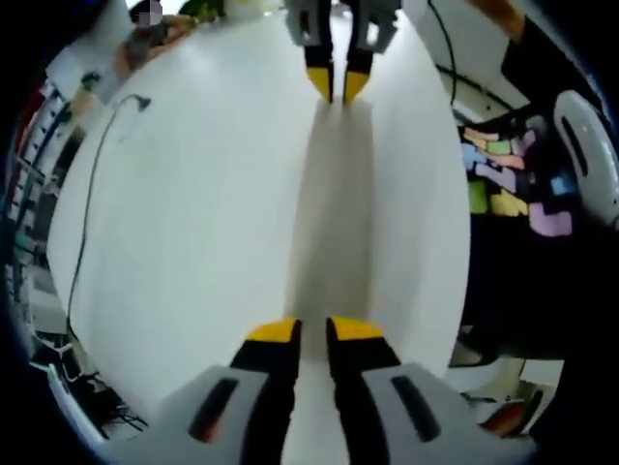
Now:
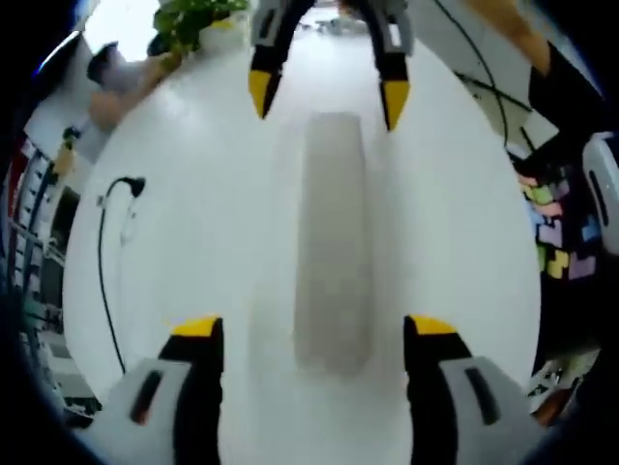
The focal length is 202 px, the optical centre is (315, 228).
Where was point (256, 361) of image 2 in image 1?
[171, 199]
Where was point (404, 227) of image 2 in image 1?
[303, 120]
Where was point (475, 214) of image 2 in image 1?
[380, 125]
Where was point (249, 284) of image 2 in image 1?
[191, 149]
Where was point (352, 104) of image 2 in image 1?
hidden
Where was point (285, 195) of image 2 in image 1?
[235, 102]
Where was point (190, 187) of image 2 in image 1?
[183, 102]
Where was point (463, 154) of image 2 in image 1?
[392, 91]
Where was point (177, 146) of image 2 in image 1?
[185, 80]
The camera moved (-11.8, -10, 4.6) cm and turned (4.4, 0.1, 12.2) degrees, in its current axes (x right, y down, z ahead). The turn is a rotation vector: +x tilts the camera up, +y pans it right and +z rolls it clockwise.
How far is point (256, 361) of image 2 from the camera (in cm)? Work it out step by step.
Same point in image 1: (171, 199)
Lens distortion: too large to triangulate
Depth ≈ 14.5 cm
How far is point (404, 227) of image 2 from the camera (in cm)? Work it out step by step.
Same point in image 1: (303, 120)
Lens distortion: too large to triangulate
Depth ≈ 17.0 cm
